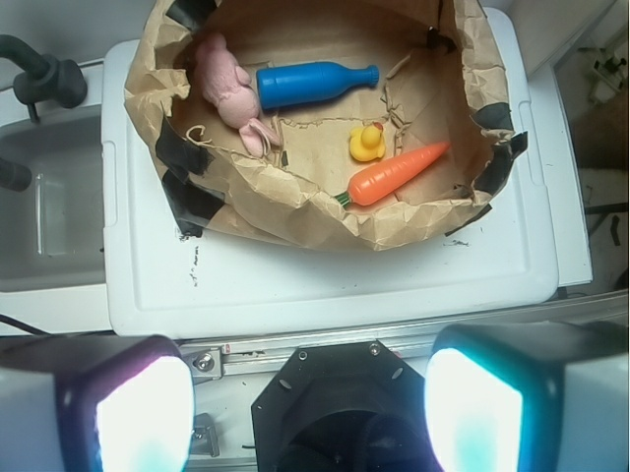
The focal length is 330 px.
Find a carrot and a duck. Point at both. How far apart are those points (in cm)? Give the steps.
Carrot: at (400, 172), depth ≈ 27.9 cm
Duck: at (365, 145), depth ≈ 28.4 cm
Difference in the image plane ≈ 3.8 cm
Depth difference = 28.4 - 27.9 = 0.5 cm
Distance = √(difference in the image plane² + depth difference²) = √(3.8² + 0.5²) = 3.8 cm
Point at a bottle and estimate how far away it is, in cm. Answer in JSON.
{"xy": [316, 83], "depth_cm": 27.9}
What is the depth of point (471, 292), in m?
0.287
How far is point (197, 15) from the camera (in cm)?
21.3
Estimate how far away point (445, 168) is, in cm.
29.0
